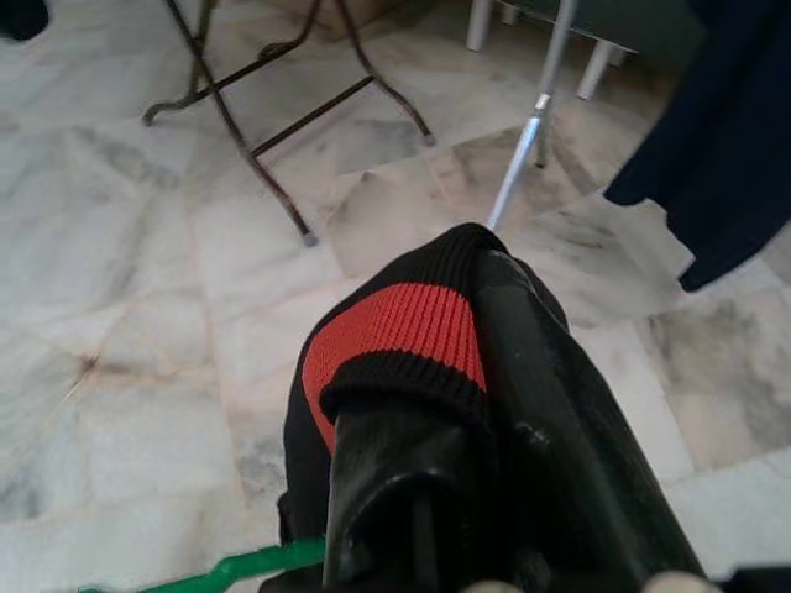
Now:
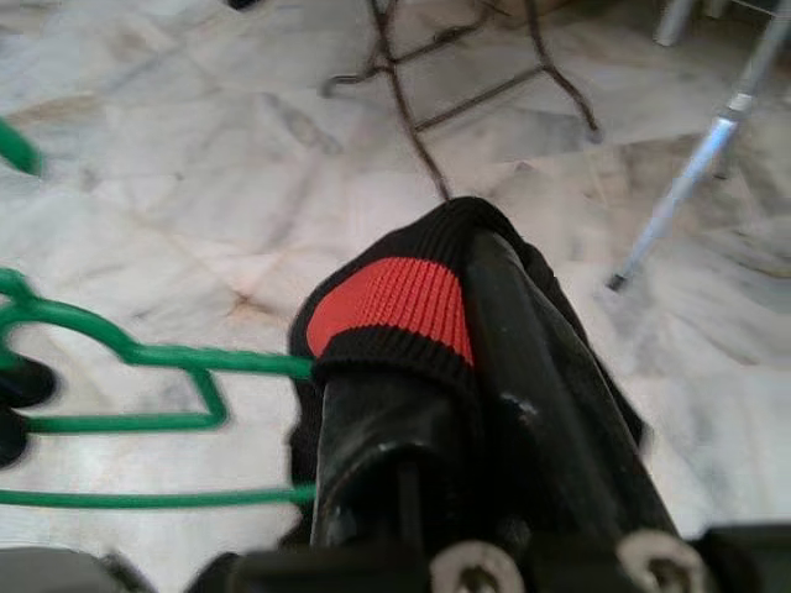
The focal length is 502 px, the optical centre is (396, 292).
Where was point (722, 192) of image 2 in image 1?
[544, 178]
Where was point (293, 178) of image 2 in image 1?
[127, 219]
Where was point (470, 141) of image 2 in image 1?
[312, 157]
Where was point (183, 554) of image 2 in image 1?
out of view
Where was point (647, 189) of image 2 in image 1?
[483, 183]
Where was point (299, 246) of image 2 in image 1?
[147, 292]
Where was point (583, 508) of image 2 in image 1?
on the gripper
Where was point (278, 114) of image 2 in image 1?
[96, 149]
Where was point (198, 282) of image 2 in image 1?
[28, 354]
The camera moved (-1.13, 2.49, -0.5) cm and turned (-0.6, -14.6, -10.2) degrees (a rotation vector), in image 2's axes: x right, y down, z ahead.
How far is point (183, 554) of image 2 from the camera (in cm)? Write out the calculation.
Match in image 1: out of view, so can't triangulate
Depth by eye ≈ 76.2 cm
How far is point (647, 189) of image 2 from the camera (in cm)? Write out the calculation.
Match in image 1: (483, 183)
Lens distortion: small
Corrected for the turn = (483, 183) rotated by (0.6, 14.6, 10.2) degrees = (645, 198)
Shift in y = 198 - 189 = 9 px, too small to triangulate
Depth by eye ≈ 110.1 cm
